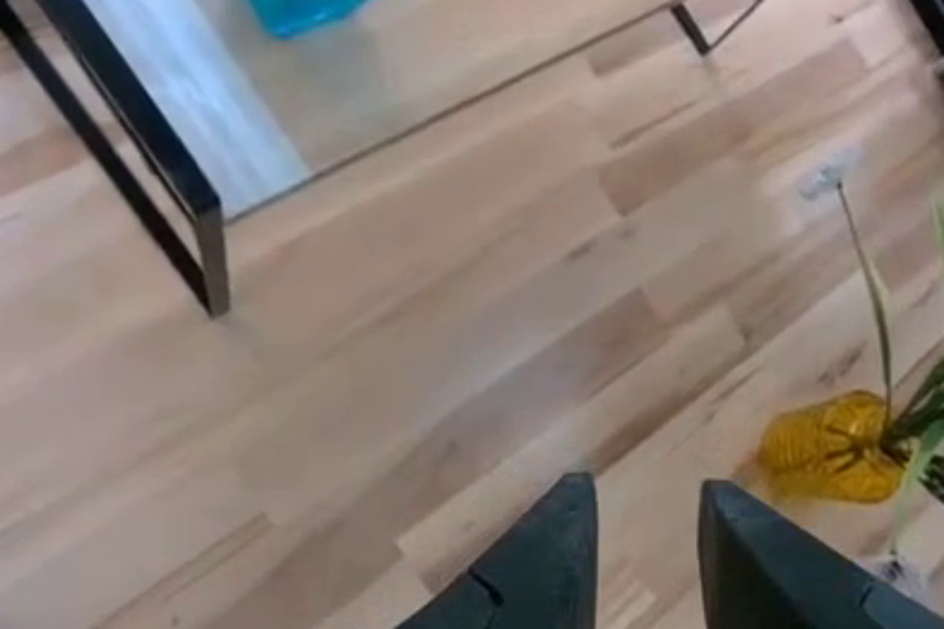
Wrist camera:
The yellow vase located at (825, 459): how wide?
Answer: 6.3 centimeters
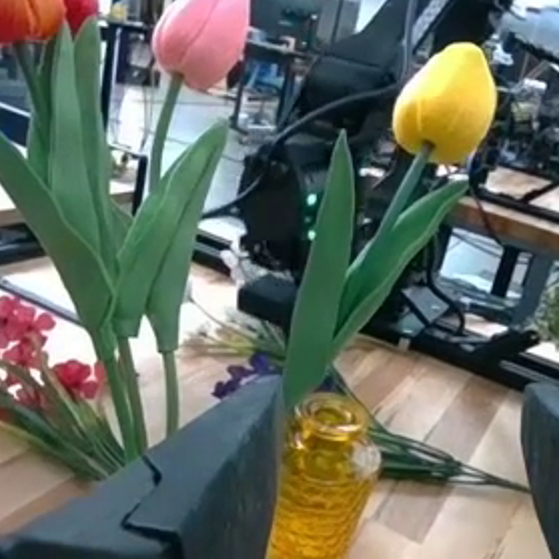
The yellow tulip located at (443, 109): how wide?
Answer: 4.0 centimeters
